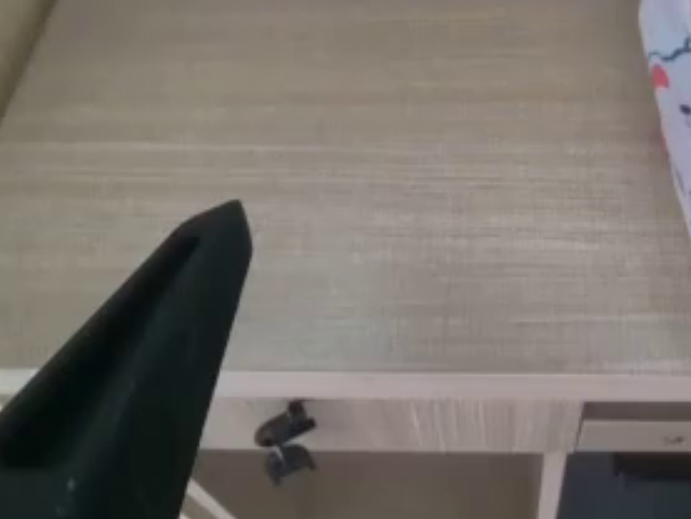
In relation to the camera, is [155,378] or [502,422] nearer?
[155,378]

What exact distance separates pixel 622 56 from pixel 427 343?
19.8 centimetres

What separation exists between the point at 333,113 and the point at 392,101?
31 millimetres

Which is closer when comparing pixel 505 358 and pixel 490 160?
pixel 505 358

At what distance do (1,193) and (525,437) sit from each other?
0.955ft

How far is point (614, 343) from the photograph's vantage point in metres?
0.336

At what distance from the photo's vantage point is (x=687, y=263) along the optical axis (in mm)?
352

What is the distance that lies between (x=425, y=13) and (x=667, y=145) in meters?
0.157

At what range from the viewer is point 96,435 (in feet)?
0.291

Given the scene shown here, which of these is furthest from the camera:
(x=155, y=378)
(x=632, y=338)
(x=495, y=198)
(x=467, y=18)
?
(x=467, y=18)

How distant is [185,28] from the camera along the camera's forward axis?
1.574 feet

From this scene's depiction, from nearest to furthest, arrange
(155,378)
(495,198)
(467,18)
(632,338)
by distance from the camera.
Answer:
1. (155,378)
2. (632,338)
3. (495,198)
4. (467,18)

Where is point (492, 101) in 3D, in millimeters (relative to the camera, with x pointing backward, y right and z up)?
(-420, 75, 81)

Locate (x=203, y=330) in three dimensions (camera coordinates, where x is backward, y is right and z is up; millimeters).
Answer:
(-114, -19, -10)

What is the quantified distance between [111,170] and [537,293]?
8.60 inches

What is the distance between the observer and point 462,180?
39.5 centimetres

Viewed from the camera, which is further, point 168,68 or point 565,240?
point 168,68

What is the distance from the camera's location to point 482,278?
363 millimetres

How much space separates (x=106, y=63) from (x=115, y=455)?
41.6cm

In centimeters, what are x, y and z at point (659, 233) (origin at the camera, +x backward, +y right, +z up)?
(-36.3, 14.3, 1.2)

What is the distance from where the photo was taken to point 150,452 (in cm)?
9.7

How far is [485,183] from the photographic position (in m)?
0.392

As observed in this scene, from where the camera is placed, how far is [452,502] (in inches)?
33.80
